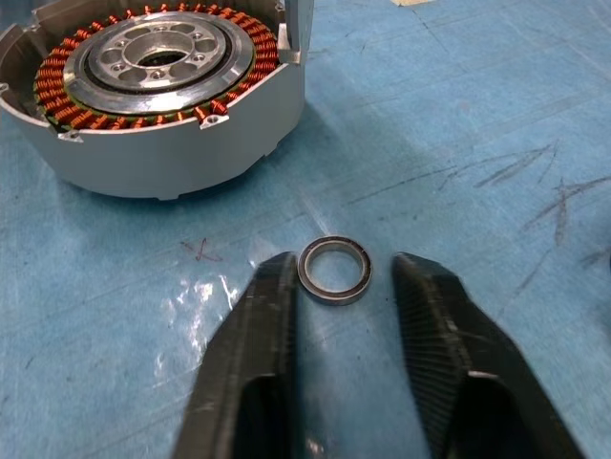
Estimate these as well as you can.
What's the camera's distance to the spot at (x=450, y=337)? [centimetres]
6.6
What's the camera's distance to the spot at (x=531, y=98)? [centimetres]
15.1
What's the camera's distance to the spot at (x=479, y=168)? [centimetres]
12.7
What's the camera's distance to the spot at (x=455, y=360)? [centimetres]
6.2
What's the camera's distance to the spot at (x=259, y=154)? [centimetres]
11.6
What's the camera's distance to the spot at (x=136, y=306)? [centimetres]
9.9
